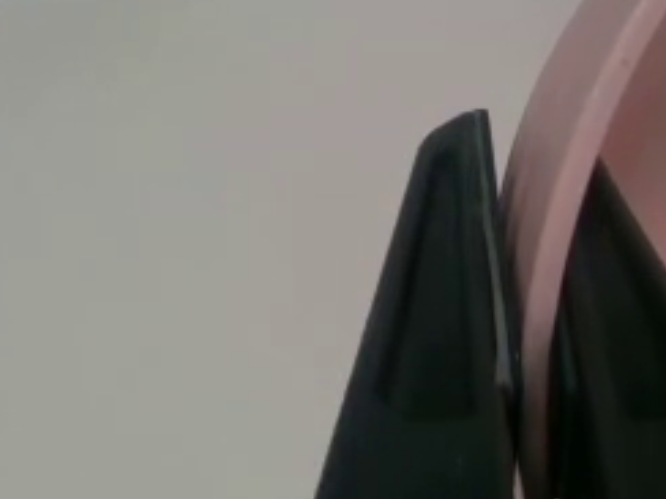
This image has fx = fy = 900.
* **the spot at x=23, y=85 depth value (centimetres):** 55.7
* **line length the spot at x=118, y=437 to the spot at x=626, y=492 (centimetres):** 34.4
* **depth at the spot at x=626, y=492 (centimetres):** 6.7
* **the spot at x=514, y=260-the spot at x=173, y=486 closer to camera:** spot at x=514, y=260
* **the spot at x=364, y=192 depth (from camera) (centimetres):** 50.7
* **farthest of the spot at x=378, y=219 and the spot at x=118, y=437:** spot at x=378, y=219
